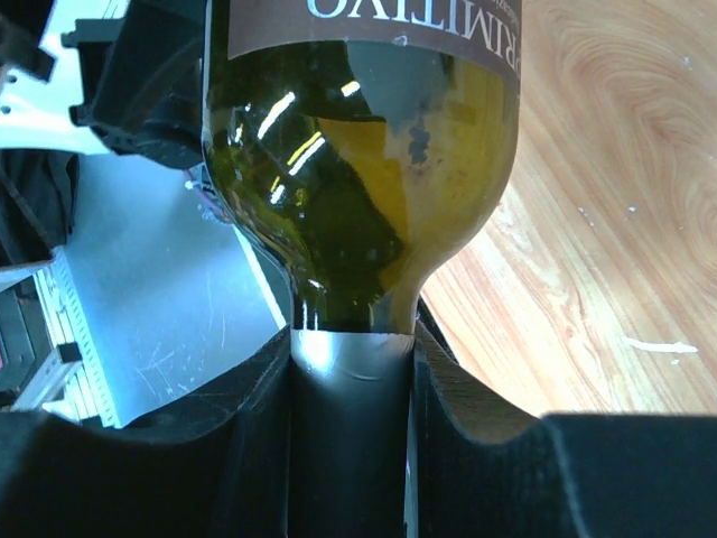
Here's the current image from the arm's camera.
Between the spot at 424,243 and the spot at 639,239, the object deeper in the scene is the spot at 639,239.
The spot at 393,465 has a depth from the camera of 10.0 cm.
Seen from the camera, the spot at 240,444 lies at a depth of 7.6 cm.
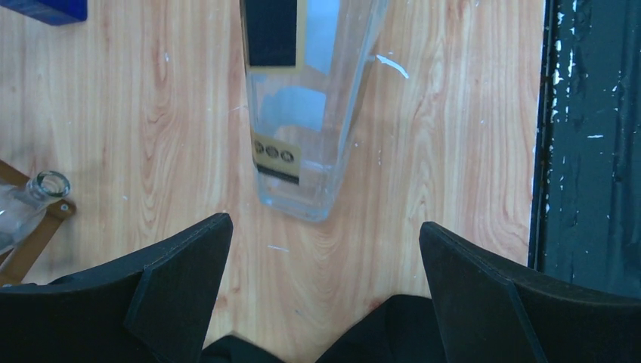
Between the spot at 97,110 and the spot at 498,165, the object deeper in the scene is the spot at 97,110.
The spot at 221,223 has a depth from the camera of 13.7 cm.
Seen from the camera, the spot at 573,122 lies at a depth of 23.6 cm.
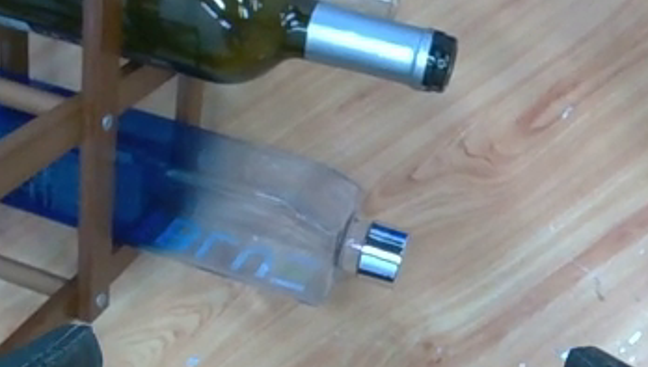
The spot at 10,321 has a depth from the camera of 52.0 cm.
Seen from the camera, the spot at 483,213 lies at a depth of 51.5 cm.
